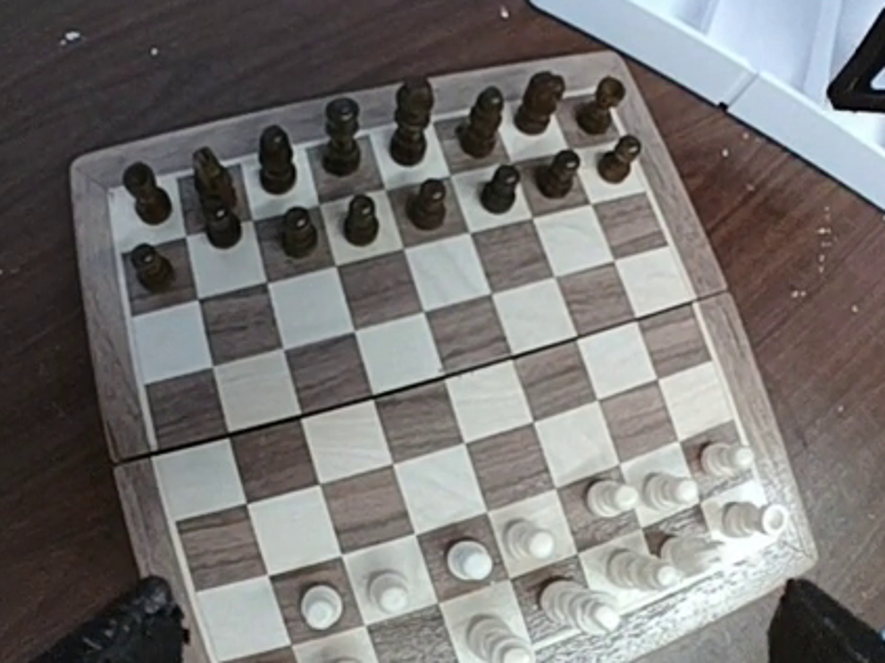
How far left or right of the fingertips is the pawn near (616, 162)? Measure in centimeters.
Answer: right 6.5
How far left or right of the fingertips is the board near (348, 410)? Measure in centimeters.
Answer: left 5.2
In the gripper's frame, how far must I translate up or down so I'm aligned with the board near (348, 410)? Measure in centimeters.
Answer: down 8.2
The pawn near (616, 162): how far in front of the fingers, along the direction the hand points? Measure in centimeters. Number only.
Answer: 25.6
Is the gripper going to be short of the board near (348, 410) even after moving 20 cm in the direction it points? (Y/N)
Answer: N
